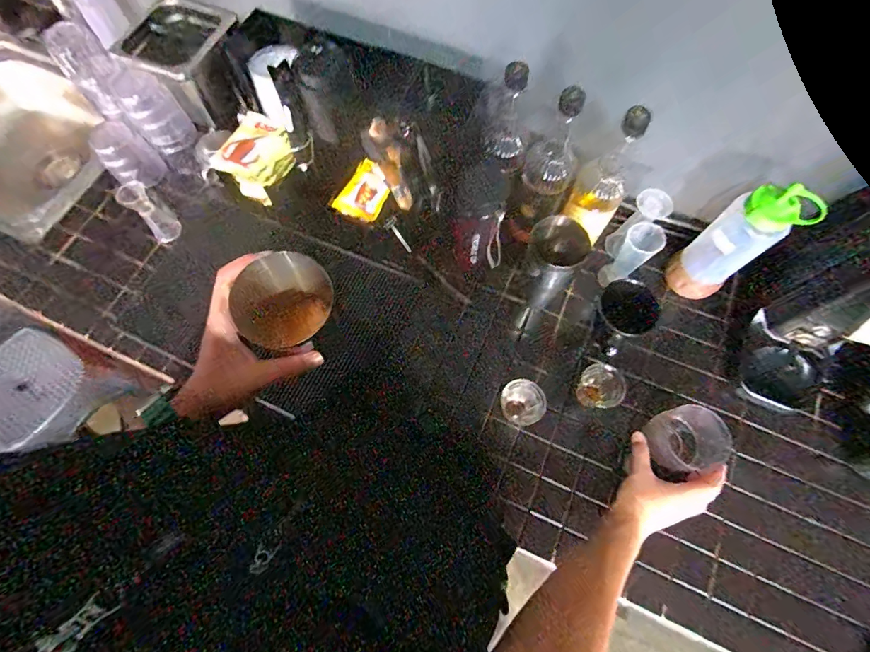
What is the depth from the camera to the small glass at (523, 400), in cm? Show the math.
Edge pixels: (523, 378), (523, 427)
Real size across the line of sight ≈ 7.2 cm
Size in pixels = 427 − 378 = 49 px
Focal length ≈ 420 px
Depth = focal length × real size ÷ size in pixels = 420 × 7.2 ÷ 49 = 61.7 cm
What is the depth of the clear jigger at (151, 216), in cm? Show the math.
Edge pixels: (122, 184), (178, 238)
Real size across the line of sight ≈ 13.2 cm
Size in pixels = √((178 − 122)² + (238 − 184)²) = 78 px
Depth = focal length × real size ÷ size in pixels = 420 × 13.2 ÷ 78 = 71.1 cm
